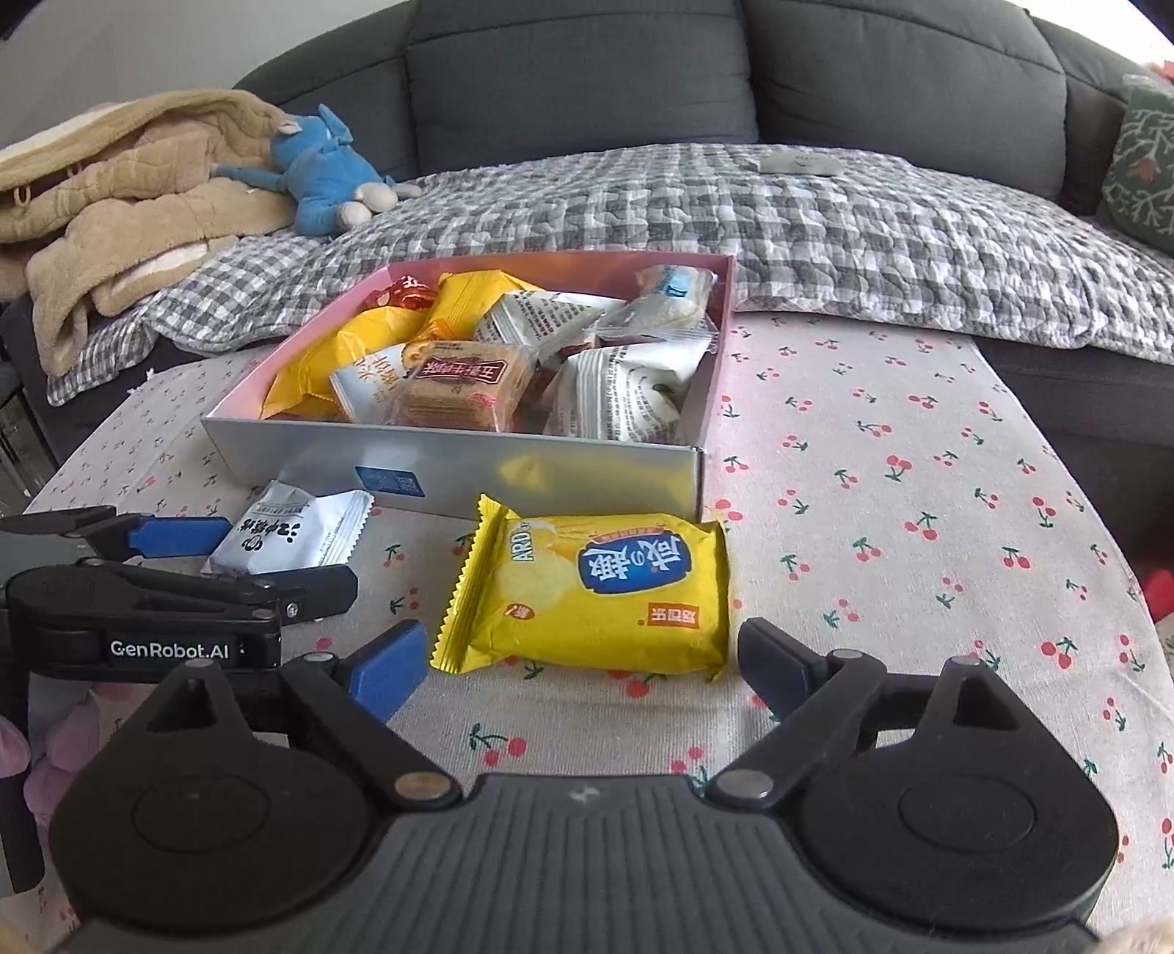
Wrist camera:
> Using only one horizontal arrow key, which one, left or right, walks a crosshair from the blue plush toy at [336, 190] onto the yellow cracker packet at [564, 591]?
Right.
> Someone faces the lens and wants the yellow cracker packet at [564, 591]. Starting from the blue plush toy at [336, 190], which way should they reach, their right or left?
Left.
